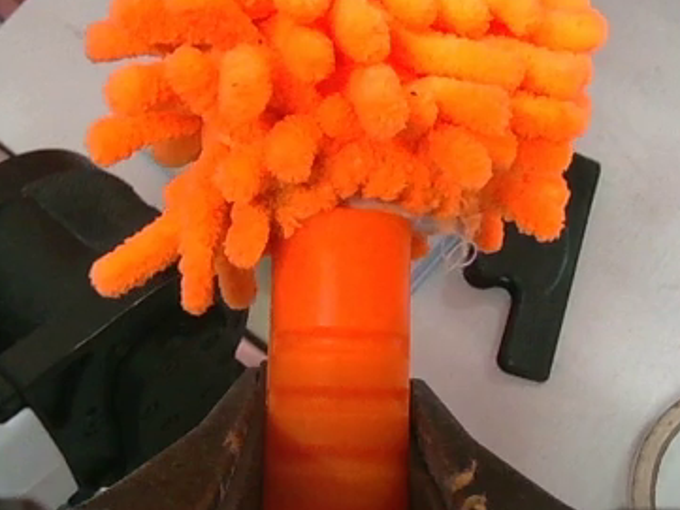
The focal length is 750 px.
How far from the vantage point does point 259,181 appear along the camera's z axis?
0.12 meters

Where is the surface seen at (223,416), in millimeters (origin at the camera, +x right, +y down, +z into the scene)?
(-18, 25, 115)

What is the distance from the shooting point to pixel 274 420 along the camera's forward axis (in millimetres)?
115

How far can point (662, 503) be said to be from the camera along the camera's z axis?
0.26 m

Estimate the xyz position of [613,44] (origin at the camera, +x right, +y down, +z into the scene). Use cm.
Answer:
(12.7, -9.8, 35.1)

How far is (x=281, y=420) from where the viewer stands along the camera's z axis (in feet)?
0.38

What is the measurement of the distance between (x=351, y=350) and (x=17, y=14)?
0.40 metres

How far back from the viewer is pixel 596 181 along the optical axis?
319 millimetres

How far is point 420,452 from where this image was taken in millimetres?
103

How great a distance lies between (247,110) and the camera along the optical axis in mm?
110

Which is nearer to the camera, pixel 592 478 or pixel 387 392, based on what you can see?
pixel 387 392

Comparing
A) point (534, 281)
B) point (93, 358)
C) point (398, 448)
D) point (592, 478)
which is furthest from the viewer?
point (534, 281)

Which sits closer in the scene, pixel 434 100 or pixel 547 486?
pixel 434 100

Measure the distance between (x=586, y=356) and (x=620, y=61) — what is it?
0.14 metres

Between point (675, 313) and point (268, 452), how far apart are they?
9.13 inches

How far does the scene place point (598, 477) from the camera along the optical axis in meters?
0.27

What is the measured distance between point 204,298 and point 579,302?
0.22 metres

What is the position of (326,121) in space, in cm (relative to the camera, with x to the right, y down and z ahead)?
(-0.2, -2.0, 11.4)

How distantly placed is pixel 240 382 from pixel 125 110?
0.05 meters

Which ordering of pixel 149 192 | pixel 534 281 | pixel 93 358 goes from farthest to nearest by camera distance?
pixel 149 192
pixel 534 281
pixel 93 358

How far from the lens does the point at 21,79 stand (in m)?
0.42

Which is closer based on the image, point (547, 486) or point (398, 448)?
point (398, 448)

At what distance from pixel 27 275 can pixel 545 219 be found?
0.12 metres
